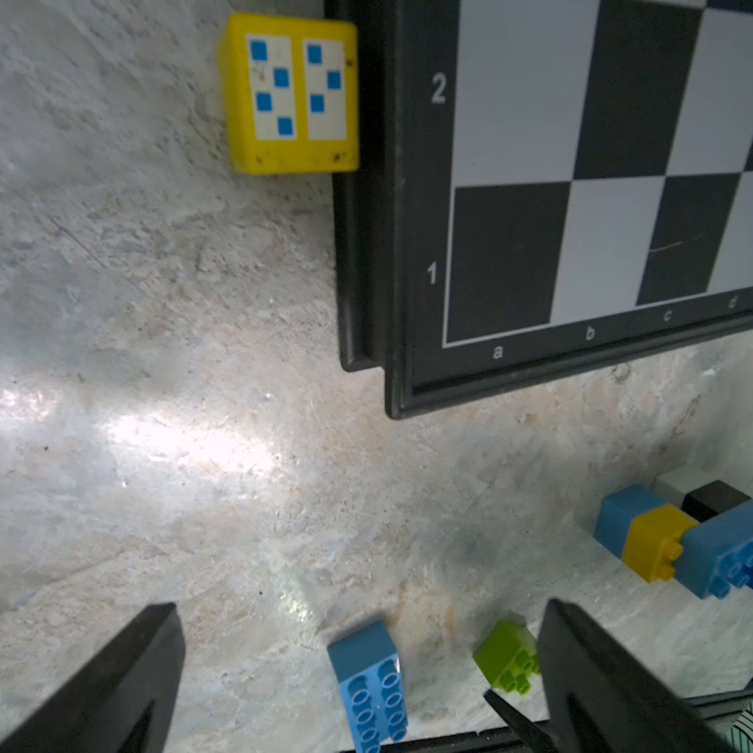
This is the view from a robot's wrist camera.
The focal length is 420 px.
To come in line with the gripper, the lime-green square brick seen at <506, 657> has to travel across the image to the left.
To reach the printed yellow brick seen at <656, 529>, the lime-green square brick seen at <506, 657> would have to move horizontally in the image, toward the right.
The vertical direction in the picture that takes the printed yellow brick seen at <656, 529> to the lime-green square brick seen at <506, 657> is down.
